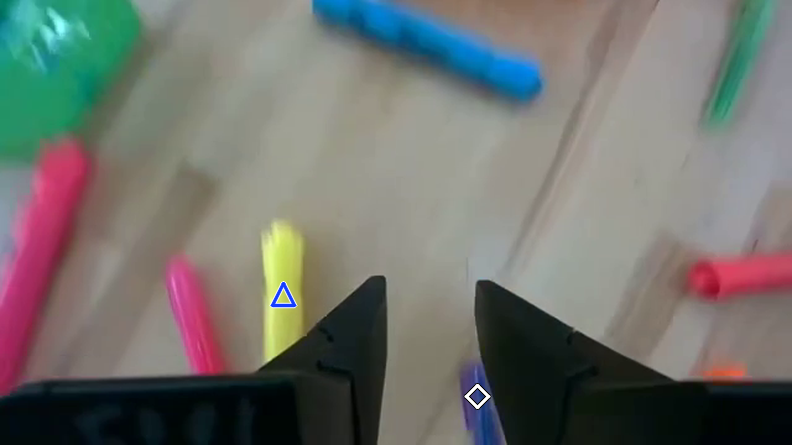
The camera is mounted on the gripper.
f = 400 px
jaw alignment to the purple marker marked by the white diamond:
24 mm to the right, 76 mm down
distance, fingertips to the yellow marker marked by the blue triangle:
87 mm
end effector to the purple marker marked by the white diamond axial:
44 mm
